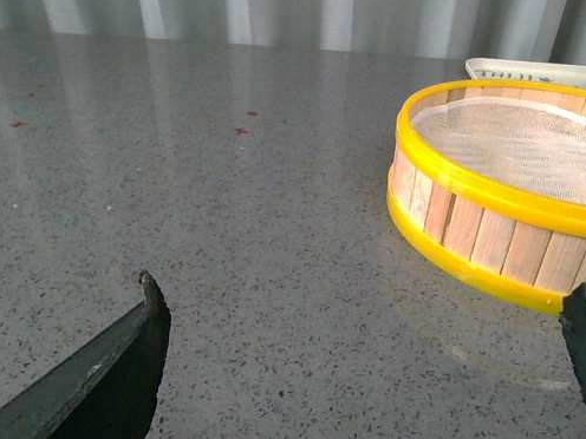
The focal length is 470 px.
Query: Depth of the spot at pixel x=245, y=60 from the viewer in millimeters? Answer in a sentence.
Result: Along the camera's viewing axis, the spot at pixel x=245, y=60 is 691 mm out.
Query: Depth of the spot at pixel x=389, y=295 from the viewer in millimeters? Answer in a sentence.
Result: Along the camera's viewing axis, the spot at pixel x=389, y=295 is 264 mm out.
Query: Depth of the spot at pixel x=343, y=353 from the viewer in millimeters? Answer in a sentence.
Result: Along the camera's viewing axis, the spot at pixel x=343, y=353 is 229 mm out.
